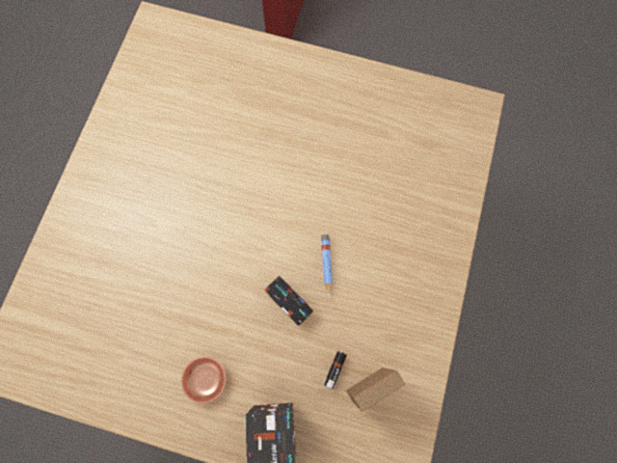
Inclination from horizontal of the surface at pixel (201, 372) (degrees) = 2
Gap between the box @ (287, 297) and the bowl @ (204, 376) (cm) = 15.5
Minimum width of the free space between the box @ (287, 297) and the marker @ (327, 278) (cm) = 4.3
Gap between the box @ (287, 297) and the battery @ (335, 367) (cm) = 8.7
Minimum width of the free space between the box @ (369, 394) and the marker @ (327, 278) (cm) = 16.9
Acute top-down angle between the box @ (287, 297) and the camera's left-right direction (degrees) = 45
